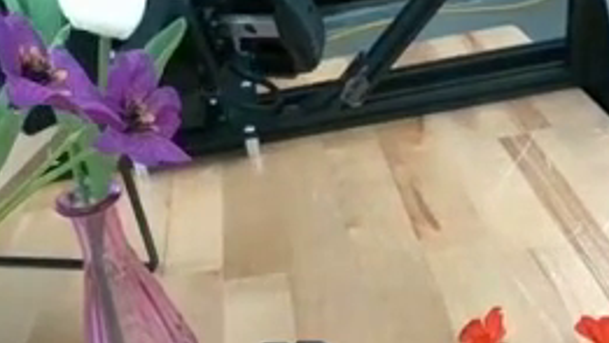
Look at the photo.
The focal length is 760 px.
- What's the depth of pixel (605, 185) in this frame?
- ~0.585 m
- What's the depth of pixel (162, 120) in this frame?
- ~0.195 m
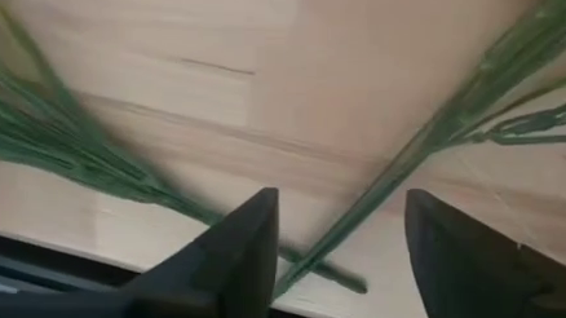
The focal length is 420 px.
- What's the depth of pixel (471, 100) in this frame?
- ~0.173 m
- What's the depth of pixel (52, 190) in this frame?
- ~0.232 m
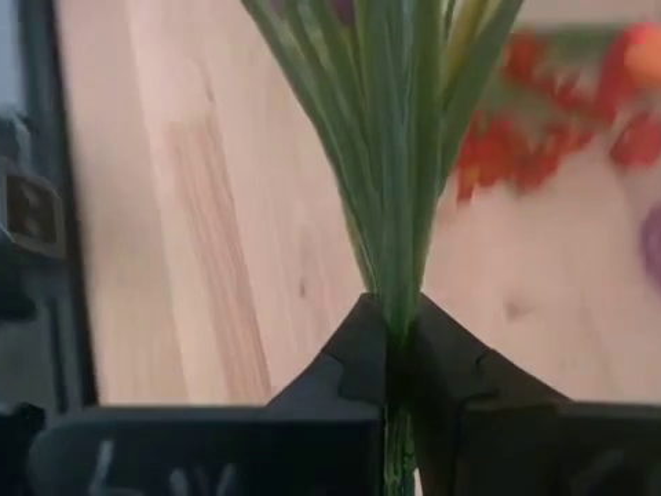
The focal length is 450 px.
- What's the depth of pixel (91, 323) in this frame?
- ~0.260 m
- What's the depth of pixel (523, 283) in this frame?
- ~0.263 m
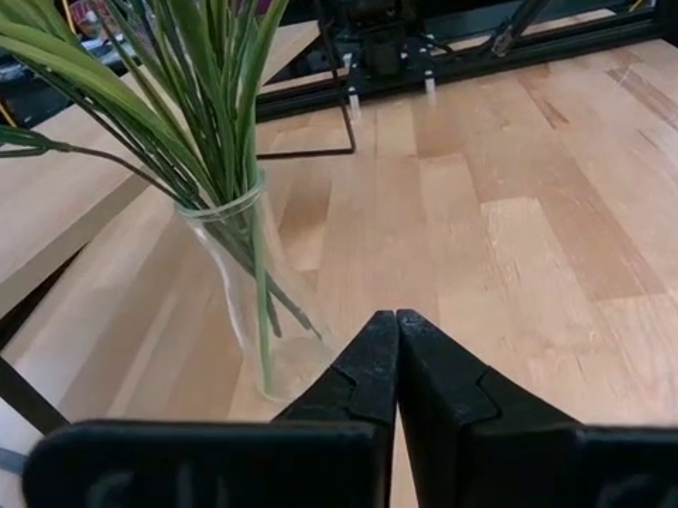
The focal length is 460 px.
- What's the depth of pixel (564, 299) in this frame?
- ~0.297 m
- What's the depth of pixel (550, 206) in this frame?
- ~0.375 m
